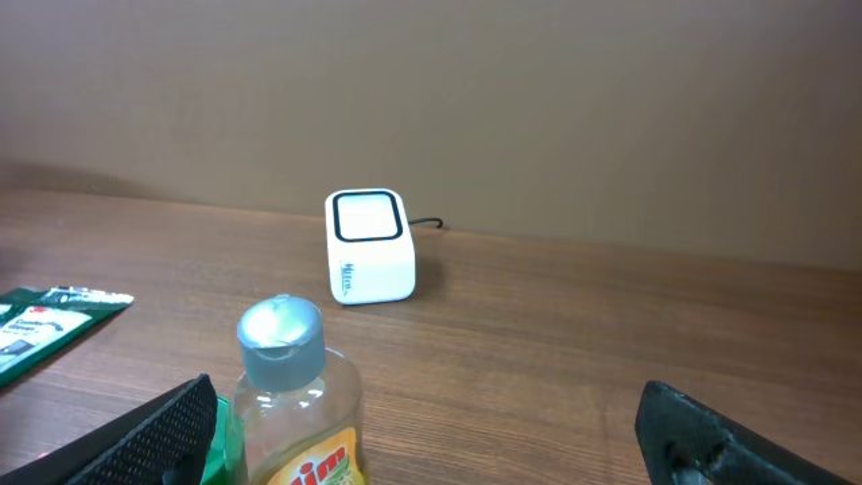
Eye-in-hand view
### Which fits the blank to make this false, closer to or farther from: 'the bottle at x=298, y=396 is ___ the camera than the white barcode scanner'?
farther from

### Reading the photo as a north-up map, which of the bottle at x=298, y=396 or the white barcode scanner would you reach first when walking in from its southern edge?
the bottle

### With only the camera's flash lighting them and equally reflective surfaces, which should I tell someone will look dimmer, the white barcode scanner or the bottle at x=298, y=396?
the white barcode scanner

